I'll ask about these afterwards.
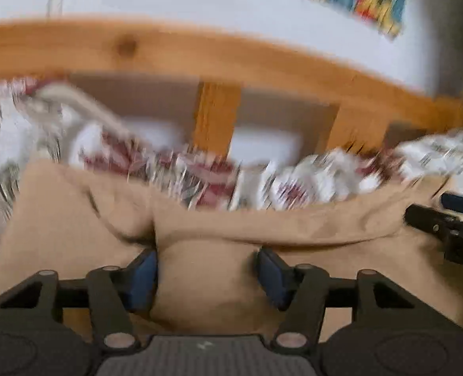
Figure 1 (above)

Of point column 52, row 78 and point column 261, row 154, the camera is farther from point column 261, row 154.
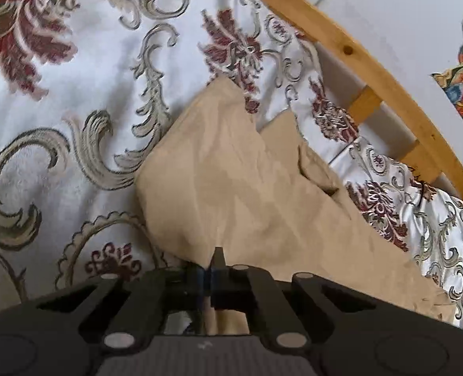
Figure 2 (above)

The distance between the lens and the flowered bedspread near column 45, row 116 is 13.8cm.
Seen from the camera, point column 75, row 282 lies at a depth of 13.4cm.
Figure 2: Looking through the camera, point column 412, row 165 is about 60.7cm away.
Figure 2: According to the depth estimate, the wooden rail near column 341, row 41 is 49.7cm from the camera.
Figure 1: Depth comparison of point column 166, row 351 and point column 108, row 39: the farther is point column 108, row 39.
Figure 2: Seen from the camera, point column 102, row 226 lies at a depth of 16.1cm.
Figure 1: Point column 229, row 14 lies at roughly 32.4cm from the camera.
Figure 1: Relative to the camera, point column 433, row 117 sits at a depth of 43.5cm.
